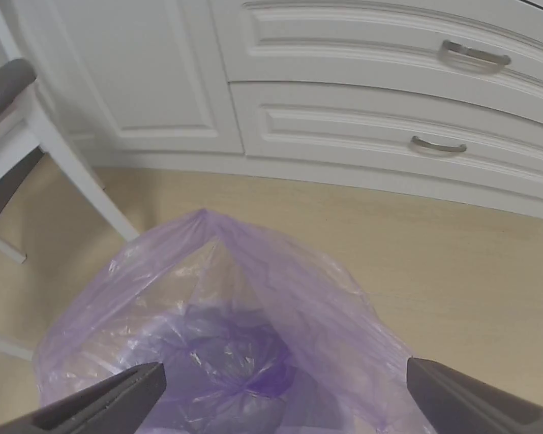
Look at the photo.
Q1. depth from camera for the point at (335, 178)
A: 16.0 cm
B: 60.3 cm
C: 116.8 cm
D: 31.1 cm
A1. B

Q2. Less than 100 cm from the camera: is that where the point at (183, 128) is?
A: Yes
B: No
A2. A

Q3. What's the depth of the point at (307, 103) in this frame?
A: 45.8 cm
B: 79.2 cm
C: 26.4 cm
A3. A

Q4. The point at (87, 180) — depth?
A: 51.1 cm
B: 34.9 cm
A4. B

Q5. What's the depth of the point at (409, 254) in this frame?
A: 23.2 cm
B: 49.8 cm
A5. B

Q6. Could you work out the distance between the point at (483, 334) and the point at (307, 103)?
A: 118.9 cm
B: 24.7 cm
C: 261.2 cm
D: 54.1 cm
A6. D

Q7. Determine whether the point at (483, 334) is located at a distance greater than 90 cm from the camera.
A: Yes
B: No
A7. B

